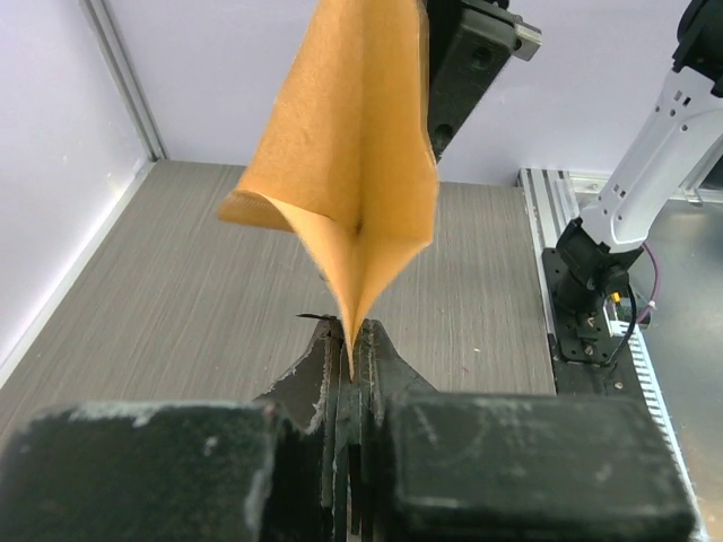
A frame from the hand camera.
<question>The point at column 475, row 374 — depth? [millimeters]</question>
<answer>572 millimeters or so.</answer>
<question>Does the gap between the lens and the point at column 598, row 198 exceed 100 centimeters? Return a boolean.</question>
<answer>false</answer>
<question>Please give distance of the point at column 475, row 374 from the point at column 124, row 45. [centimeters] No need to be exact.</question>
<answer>My estimate is 77 centimeters.</answer>
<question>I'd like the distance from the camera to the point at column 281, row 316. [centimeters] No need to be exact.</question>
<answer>The depth is 63 centimeters.</answer>
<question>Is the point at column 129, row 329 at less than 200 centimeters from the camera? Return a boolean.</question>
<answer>true</answer>
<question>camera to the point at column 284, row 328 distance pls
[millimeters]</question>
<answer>Around 618 millimeters.</answer>
